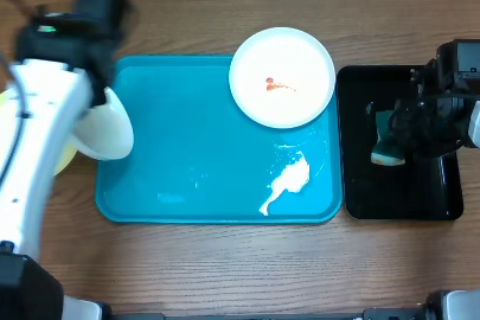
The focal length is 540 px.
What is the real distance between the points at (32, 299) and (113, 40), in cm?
29.4
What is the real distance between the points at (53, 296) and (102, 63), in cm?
22.0
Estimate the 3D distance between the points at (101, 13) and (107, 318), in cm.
39.6
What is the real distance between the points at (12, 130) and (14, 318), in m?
0.151
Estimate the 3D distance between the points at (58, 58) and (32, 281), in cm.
19.9
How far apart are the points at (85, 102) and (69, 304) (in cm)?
22.8
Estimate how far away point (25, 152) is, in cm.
45.2
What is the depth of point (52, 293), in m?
0.458
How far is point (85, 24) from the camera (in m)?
0.524
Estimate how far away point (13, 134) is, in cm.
46.0
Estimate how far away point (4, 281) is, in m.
0.397
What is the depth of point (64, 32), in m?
0.515
